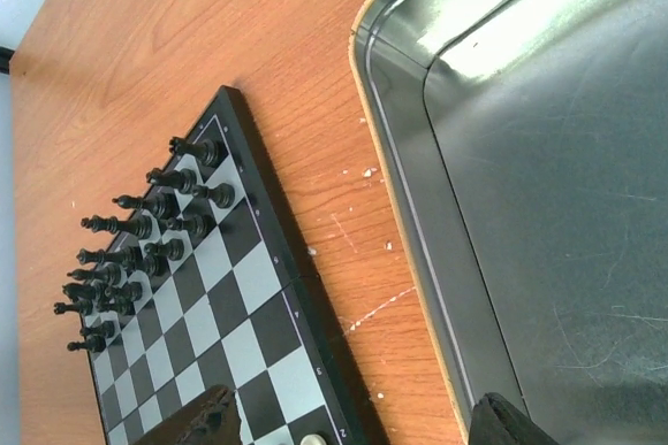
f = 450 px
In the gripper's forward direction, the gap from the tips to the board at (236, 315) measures 15.0cm.
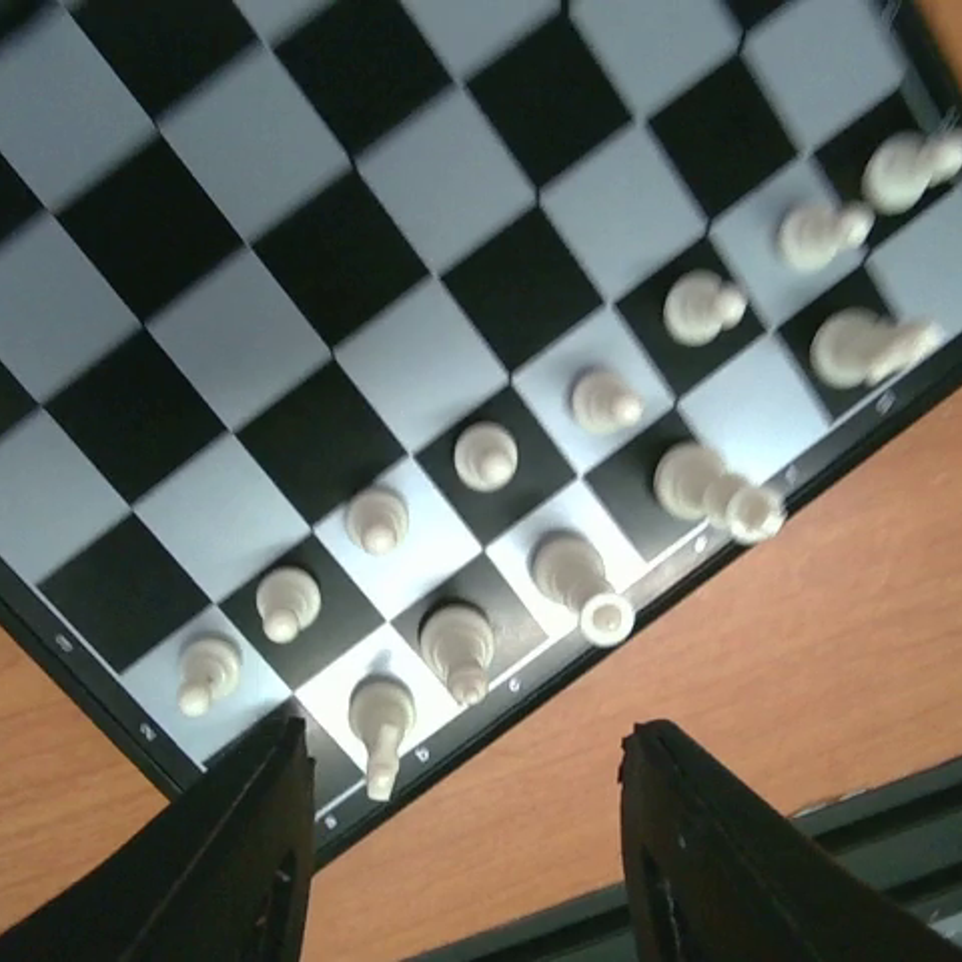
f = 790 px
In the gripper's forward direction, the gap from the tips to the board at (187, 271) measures 11.6cm.
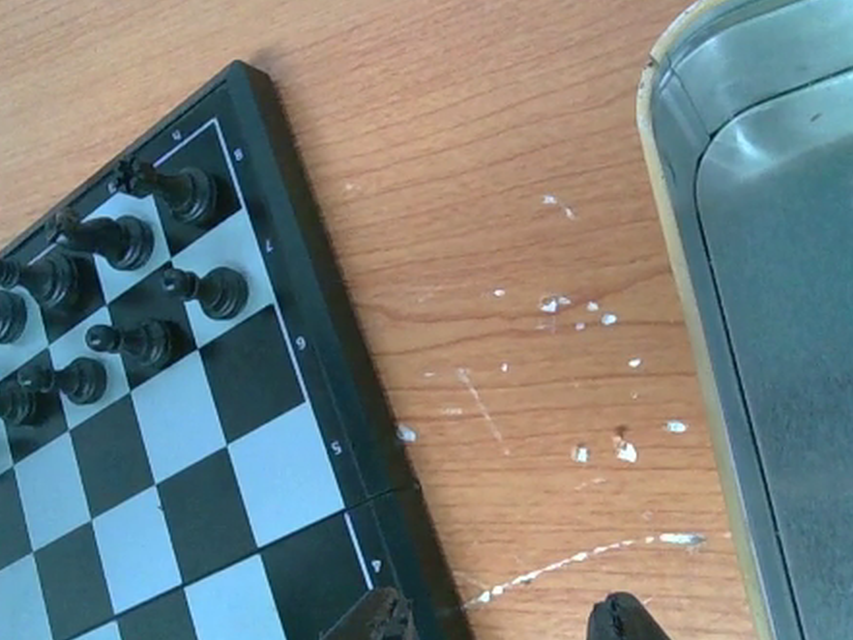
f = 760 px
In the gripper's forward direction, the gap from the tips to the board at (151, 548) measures 10.7cm.
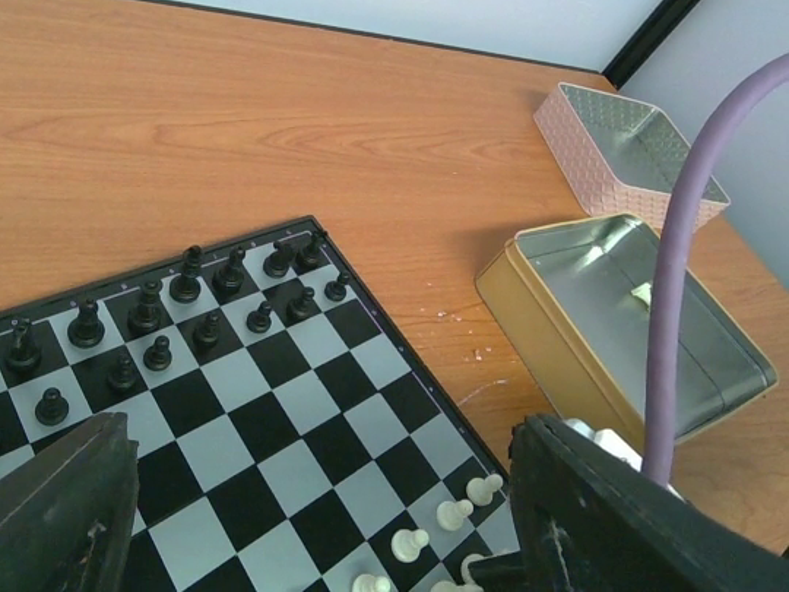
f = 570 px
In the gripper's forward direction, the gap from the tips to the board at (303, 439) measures 17.7cm.
